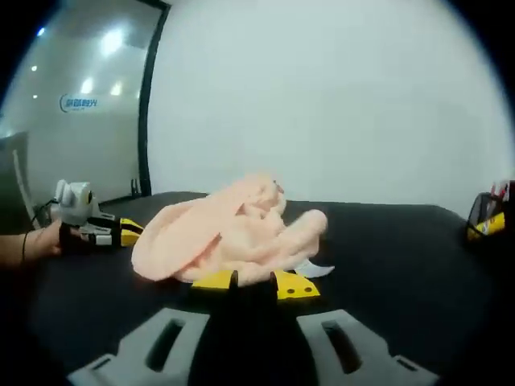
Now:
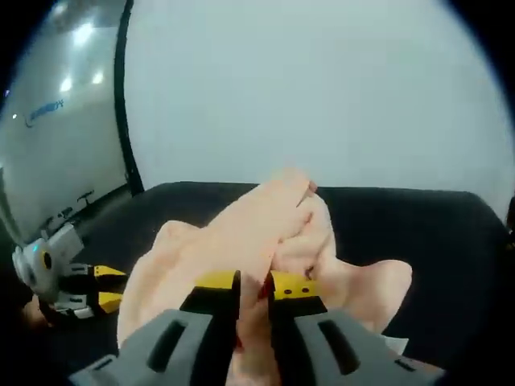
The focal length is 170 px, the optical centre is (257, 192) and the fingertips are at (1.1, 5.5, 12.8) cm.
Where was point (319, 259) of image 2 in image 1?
[269, 212]
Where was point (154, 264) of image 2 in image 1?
[171, 211]
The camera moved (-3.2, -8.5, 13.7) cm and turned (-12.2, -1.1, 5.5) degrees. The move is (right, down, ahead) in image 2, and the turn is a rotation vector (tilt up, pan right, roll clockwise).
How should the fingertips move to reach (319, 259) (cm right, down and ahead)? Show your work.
Same point in image 1: (269, 212)
Lens distortion: small
Corrected for the turn = (269, 212) rotated by (12.2, 1.1, -5.5) degrees = (272, 174)
Parallax in y = 174 − 259 = -85 px
Pixels from centre = 174 − 192 = -18 px
Depth = (focal length × move down − pixels from centre × move ahead) ÷ parallax = (170 × (-8.5) − (-18) × 13.7) ÷ (-85) = (-1445 − (-246.6)) ÷ (-85) = -1198.4 ÷ (-85) = 14.1 cm
Right of the camera ≈ 5.6 cm
Down from the camera ≈ 6.1 cm
From the fingertips = (right, down, depth) − fingertips = (5.6, 6.1, 14.1) − (1.1, 5.5, 12.8) = (4.5, 0.6, 1.3) cm
Would closing now pinch that exact spot? maybe
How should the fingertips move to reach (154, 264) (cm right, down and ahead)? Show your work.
Same point in image 1: (171, 211)
Lens distortion: too large to triangulate
Depth ≈ 13.5 cm
Right of the camera ≈ -10.3 cm
Down from the camera ≈ 7.1 cm
From the fingertips = (right, down, depth) − fingertips = (-10.3, 7.1, 13.5) − (1.1, 5.5, 12.8) = (-11.4, 1.6, 0.7) cm
Would closing now pinch that exact spot? no
